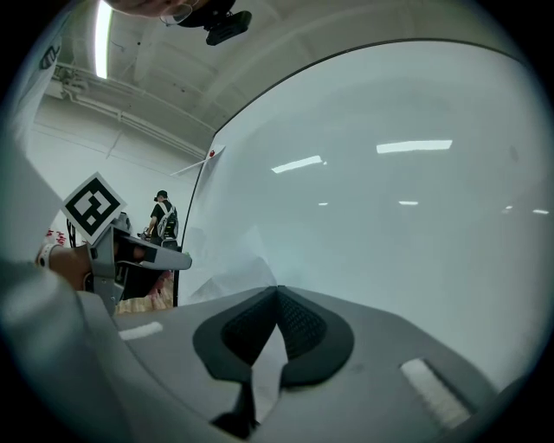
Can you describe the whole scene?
A fisheye view looks past a grey gripper with black fingertips toward a large, glossy white surface that reflects the ceiling lights. A thin white piece is between the fingertips, and a black-and-white square marker is visible to the left. In the background, a person in a dark cap and dark clothes stands in a room with white walls.

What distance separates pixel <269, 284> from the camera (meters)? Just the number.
0.157

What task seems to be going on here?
Handling a thin white piece, perhaps paper, near a white board

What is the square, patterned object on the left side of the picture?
It is a black-and-white fiducial marker tag.

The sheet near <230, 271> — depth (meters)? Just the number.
0.213

